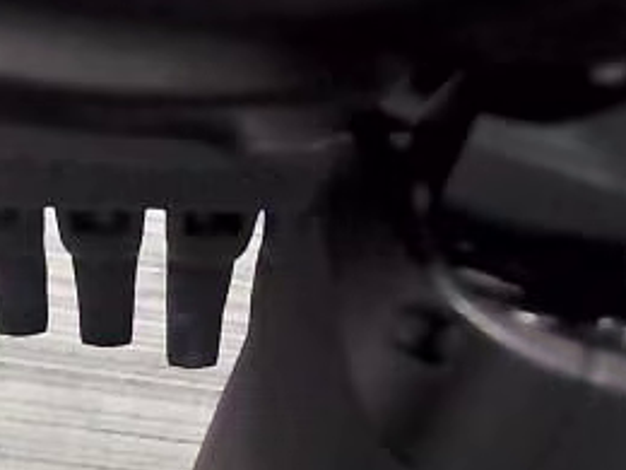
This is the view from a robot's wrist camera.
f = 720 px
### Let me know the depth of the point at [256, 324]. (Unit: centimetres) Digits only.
8.7

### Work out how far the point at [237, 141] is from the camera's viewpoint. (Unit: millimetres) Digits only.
67

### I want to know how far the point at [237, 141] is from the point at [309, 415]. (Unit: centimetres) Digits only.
2.9

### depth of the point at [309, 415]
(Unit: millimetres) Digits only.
75

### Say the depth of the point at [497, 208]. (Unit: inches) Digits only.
2.6

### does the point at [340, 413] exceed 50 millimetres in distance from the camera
yes

